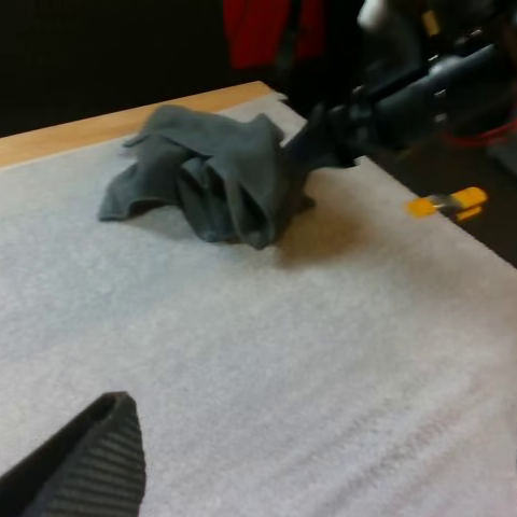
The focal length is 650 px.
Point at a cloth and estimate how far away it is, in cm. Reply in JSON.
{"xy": [213, 166], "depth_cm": 65.7}
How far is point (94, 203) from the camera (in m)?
0.698
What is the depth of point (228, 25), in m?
1.278
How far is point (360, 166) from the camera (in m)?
0.869
